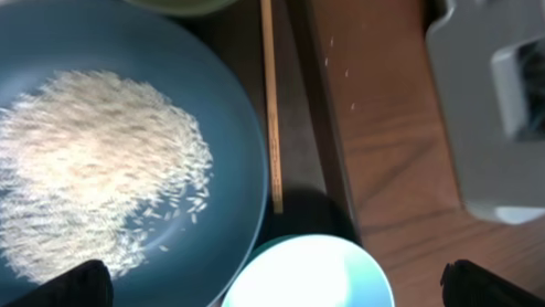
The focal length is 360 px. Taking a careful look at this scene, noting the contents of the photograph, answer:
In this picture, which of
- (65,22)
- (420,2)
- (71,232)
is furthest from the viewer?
(420,2)

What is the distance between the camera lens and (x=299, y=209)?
10.56 inches

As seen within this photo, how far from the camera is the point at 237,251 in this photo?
225 millimetres

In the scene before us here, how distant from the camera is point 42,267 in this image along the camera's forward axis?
0.231 m

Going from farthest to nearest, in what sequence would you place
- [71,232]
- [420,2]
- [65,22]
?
1. [420,2]
2. [71,232]
3. [65,22]

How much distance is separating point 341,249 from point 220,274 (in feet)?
0.271

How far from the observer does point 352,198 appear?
0.280 m

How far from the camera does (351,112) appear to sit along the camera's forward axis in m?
0.279

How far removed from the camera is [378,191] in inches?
11.24

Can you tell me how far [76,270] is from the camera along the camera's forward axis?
85 mm

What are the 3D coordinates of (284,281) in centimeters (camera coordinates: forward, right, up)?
(26.3, 0.9, -9.3)

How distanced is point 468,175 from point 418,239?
6.6 cm

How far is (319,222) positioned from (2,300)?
0.211 m

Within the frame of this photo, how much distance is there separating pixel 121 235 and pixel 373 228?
0.615ft

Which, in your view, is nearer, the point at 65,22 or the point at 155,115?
the point at 65,22

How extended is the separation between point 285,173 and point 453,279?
177 millimetres

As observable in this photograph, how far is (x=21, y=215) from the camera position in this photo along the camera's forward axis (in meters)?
0.228

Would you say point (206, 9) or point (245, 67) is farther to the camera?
point (245, 67)

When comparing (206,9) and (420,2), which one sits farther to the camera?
(420,2)

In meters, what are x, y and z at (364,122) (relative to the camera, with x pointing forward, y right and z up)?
(0.281, 0.073, 0.025)

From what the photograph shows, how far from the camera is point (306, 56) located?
267 mm

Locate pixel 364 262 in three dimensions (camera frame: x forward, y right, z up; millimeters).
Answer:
(242, 63, -74)

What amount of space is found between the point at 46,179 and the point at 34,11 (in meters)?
0.102
